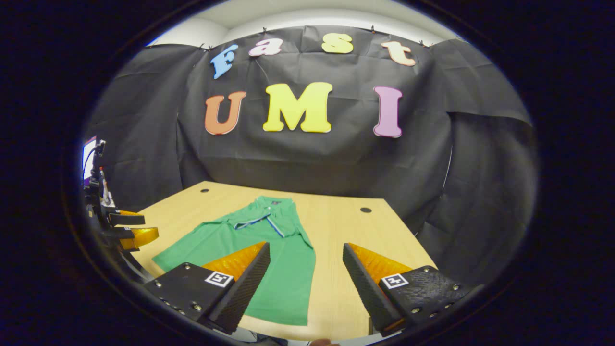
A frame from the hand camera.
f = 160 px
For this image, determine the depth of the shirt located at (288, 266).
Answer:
30.9 cm
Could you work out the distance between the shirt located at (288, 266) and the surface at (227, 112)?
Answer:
89.2 cm
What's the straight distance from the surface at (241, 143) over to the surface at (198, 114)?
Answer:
39.3 cm
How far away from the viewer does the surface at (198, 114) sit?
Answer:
70.1 cm
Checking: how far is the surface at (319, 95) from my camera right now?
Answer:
68.4 cm
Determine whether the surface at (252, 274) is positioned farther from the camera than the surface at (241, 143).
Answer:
No
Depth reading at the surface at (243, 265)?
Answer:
9.0 cm
